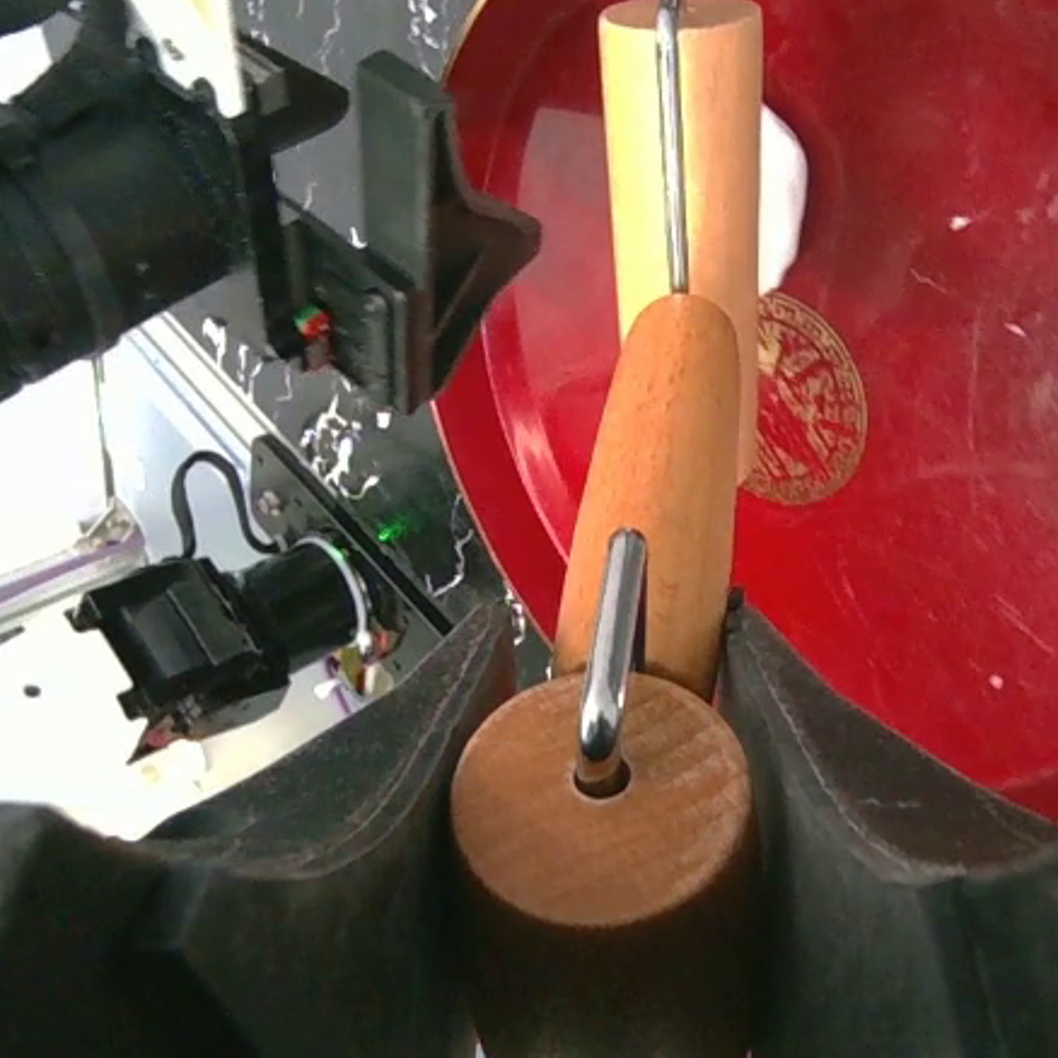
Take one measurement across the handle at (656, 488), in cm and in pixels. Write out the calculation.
Real size: about 2.0 cm
Edge pixels: (591, 478), (732, 501)
Size in pixels = sqrt((732 - 591)^2 + (501 - 478)^2) = 143 px
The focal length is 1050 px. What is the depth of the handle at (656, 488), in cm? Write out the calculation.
Depth = focal length * real size / size in pixels = 1050 * 2.0 / 143 = 14.7 cm
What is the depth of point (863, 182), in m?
0.281
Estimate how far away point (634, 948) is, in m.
0.087
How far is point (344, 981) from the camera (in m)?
0.064
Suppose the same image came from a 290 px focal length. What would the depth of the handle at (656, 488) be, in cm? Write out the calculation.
Depth = focal length * real size / size in pixels = 290 * 2.0 / 143 = 4.1 cm
